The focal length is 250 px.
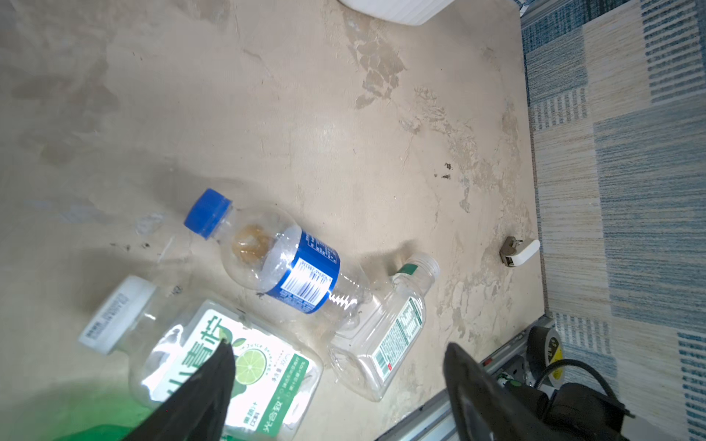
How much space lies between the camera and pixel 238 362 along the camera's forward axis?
170mm

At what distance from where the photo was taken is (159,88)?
18.8cm

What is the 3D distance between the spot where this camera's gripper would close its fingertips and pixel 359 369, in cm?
14.0

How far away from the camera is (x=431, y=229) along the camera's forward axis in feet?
1.190

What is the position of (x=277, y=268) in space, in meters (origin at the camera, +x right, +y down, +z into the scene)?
(-0.044, 0.037, 0.175)

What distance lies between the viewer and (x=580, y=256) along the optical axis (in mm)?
572

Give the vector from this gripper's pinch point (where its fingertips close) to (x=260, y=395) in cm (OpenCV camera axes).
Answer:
(-5.5, 7.1, 8.2)

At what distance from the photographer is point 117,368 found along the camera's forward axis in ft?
0.540

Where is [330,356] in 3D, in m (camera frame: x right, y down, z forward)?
(-0.009, 0.130, 0.238)

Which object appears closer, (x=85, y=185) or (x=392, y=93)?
(x=85, y=185)

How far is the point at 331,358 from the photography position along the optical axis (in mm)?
238

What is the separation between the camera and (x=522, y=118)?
0.579 m

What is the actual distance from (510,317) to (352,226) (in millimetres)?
420

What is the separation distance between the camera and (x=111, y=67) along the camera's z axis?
173 millimetres

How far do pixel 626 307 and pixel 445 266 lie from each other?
1.544 feet

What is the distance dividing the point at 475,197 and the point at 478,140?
10.2cm

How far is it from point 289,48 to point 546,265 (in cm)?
74.4

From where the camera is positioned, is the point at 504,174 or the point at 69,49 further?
the point at 504,174

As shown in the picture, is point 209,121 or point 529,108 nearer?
point 209,121

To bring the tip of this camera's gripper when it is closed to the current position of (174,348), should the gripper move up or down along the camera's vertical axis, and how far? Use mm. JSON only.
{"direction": "down", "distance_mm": 26}

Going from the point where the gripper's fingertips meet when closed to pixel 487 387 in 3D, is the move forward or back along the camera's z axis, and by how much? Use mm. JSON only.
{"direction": "back", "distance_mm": 24}

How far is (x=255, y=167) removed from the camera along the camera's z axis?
0.224 m

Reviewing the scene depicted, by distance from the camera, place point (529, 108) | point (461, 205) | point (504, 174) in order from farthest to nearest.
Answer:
1. point (529, 108)
2. point (504, 174)
3. point (461, 205)

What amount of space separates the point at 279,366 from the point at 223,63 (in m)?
0.237

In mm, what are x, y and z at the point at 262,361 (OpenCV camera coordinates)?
(-56, 101, 179)

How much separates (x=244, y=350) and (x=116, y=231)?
0.116m

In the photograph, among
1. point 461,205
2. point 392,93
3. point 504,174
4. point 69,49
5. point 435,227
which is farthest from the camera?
point 504,174
